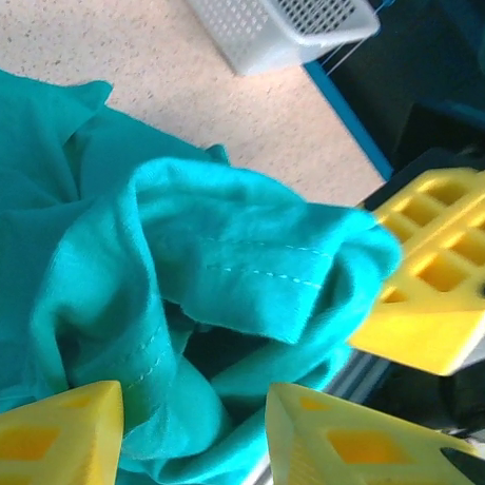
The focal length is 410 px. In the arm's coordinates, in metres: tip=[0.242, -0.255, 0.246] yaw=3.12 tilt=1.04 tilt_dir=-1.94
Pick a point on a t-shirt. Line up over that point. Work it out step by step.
T-shirt: pixel (199, 264)
Going straight down, the gripper lands at: (169, 408)
Offset right in the image ≈ -0.001 m
Offset up in the image ≈ 0.033 m
Image right, in the arm's axes = (cos(yaw), sin(yaw)) = (cos(3.12), sin(3.12)) = (-1.000, 0.022)
Image up, in the arm's axes = (-sin(yaw), cos(yaw)) = (-0.022, -1.000)
Move = offset right × image right + offset up × image up = -0.001 × (-1.000, 0.022) + 0.033 × (-0.022, -1.000) = (0.000, -0.033) m
Goal = tip + move = (0.242, -0.255) + (0.000, -0.033) = (0.242, -0.288) m
Distance to move = √(0.000² + (-0.033)²) = 0.033 m
Already lined up (within 0.02 m)? 0.033 ≥ 0.02, so no
